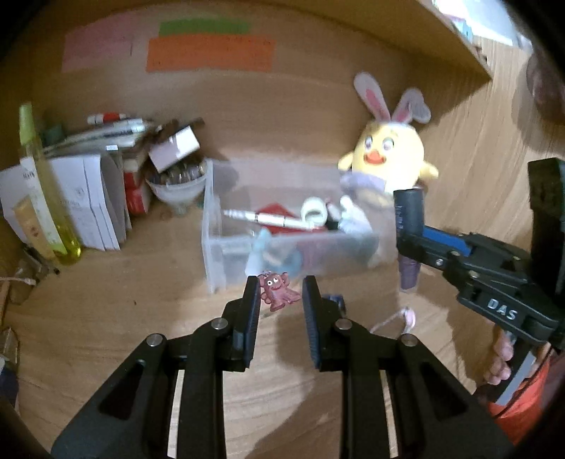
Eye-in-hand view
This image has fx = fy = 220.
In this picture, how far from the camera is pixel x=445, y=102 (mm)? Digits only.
285
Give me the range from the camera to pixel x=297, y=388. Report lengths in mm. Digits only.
152
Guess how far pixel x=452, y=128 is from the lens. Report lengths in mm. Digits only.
290
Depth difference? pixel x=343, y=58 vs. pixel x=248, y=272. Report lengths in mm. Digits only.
94
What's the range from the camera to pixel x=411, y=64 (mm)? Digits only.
324
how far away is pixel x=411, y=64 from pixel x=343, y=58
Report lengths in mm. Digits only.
191
